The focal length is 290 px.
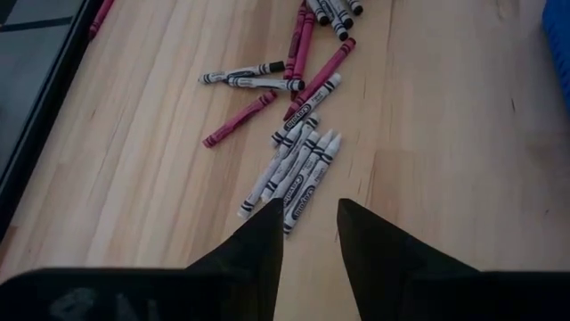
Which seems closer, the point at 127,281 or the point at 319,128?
the point at 127,281

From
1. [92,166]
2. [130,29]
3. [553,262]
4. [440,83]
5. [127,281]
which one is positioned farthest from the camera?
[130,29]

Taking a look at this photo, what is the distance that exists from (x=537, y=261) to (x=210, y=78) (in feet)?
0.95

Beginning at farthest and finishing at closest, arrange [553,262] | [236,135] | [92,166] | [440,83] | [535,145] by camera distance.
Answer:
1. [92,166]
2. [236,135]
3. [440,83]
4. [535,145]
5. [553,262]

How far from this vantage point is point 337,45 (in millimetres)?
258

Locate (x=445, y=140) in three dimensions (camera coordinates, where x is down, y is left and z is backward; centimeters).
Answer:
(-1.6, -11.3, -20.4)

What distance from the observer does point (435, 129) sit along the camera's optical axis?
20.9 centimetres

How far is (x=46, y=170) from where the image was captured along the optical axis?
0.33 meters

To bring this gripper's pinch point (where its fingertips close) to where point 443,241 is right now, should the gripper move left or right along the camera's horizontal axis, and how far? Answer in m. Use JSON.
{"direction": "right", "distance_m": 0.091}

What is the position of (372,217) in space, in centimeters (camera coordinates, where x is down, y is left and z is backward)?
(1.7, -2.6, -8.8)

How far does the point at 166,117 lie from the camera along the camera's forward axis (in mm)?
298

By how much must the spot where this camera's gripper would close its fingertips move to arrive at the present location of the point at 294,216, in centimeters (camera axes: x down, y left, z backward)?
(2.0, 0.5, -10.5)

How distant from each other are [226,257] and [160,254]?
21.7 centimetres

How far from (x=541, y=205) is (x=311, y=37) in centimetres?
21.7

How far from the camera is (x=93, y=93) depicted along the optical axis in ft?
1.15

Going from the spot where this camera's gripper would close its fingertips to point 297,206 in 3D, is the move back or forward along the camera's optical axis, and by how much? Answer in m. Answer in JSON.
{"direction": "forward", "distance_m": 0.106}

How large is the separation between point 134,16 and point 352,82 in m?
0.31

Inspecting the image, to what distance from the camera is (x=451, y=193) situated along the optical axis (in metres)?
0.19

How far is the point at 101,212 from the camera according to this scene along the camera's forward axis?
28.4 centimetres

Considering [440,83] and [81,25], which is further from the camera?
[81,25]

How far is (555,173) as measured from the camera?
17.7 centimetres

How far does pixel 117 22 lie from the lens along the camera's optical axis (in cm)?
38.2

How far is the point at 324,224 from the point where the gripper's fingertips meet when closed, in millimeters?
107

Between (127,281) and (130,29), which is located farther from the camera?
(130,29)

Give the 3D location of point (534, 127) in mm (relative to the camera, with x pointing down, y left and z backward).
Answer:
(-24, -164, -189)

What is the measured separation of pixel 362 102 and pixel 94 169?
28.2 cm

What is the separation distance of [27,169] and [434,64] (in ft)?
1.45
